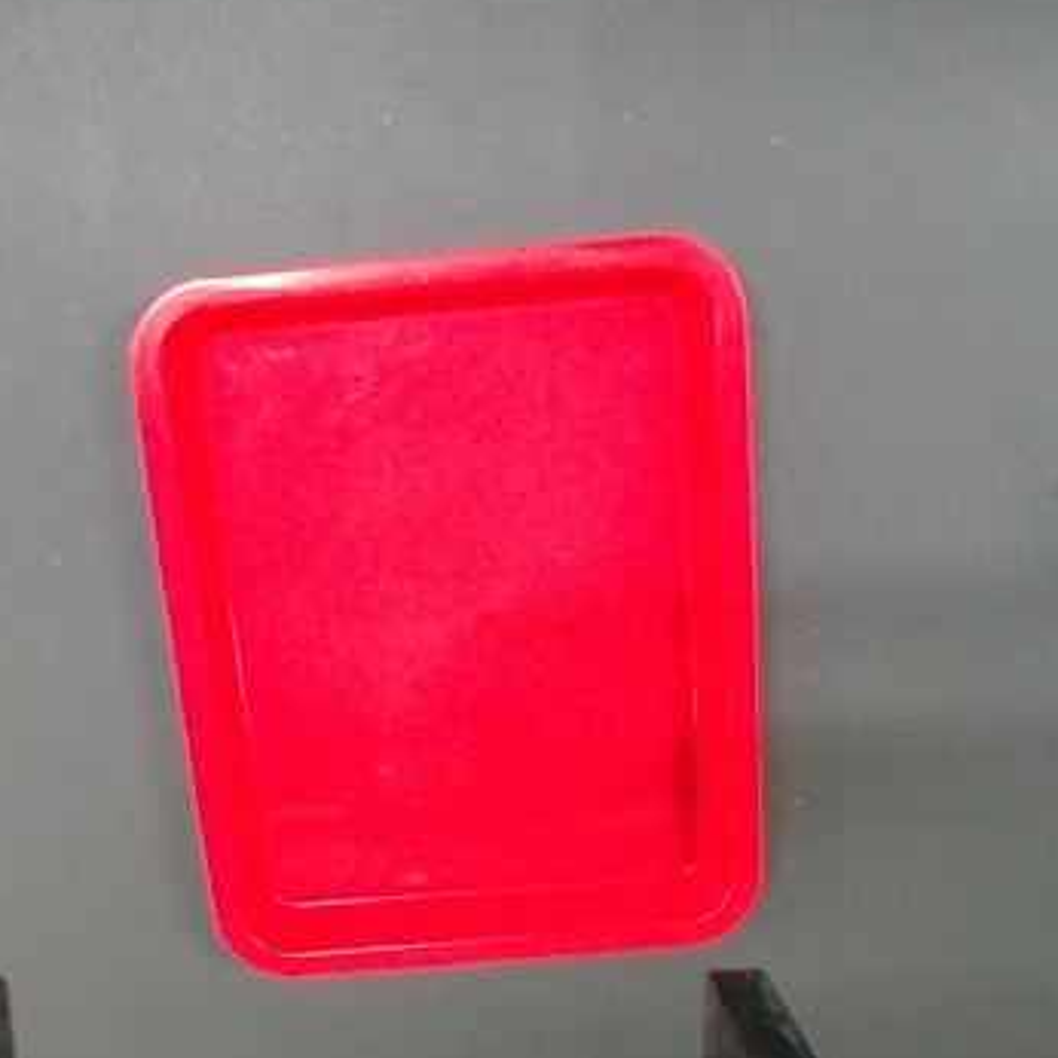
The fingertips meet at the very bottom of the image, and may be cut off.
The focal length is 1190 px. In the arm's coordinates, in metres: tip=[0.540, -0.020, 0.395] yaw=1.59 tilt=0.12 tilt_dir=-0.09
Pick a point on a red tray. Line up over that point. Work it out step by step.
Red tray: pixel (463, 603)
Spot straight below the gripper: (426, 555)
Error right in the picture ≈ 0.018 m
Error up in the picture ≈ -0.024 m
Picture right, in the arm's axes = (cos(yaw), sin(yaw)) = (cos(1.59), sin(1.59)) = (-0.019, 1.000)
Picture up, in the arm's axes = (-sin(yaw), cos(yaw)) = (-1.000, -0.019)
Move = error right · picture right + error up · picture up = 0.018 · (-0.019, 1.000) + (-0.024) · (-1.000, -0.019) = (0.024, 0.018) m
Target = tip + move = (0.540, -0.020) + (0.024, 0.018) = (0.564, -0.002) m
Distance to move = √(0.024² + 0.018²) = 0.030 m
Lined up before the move (within 0.02 m)? 0.030 ≥ 0.02, so no
